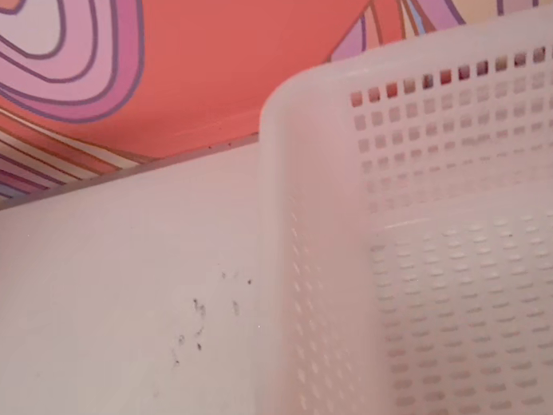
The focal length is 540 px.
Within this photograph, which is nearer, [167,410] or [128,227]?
[167,410]

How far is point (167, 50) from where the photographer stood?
0.472 meters

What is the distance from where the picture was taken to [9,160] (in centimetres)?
53.0

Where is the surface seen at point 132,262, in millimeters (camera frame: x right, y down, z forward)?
(-111, 42, 419)

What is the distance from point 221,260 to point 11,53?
24.3 centimetres

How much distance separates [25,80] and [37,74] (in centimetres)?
1.3

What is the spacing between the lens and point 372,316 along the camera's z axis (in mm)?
319

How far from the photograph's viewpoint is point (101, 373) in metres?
0.353

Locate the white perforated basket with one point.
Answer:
[480,32]

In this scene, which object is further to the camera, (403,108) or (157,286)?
(157,286)

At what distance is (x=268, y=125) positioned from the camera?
11.92 inches

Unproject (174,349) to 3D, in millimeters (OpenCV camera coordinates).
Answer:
(-67, 89, 350)

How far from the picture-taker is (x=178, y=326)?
362 mm

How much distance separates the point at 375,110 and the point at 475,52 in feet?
0.207

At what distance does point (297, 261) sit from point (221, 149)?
11.05 inches

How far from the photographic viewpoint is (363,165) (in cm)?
34.7

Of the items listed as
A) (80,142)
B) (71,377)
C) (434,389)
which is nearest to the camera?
(434,389)

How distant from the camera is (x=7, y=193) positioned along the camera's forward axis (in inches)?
21.66
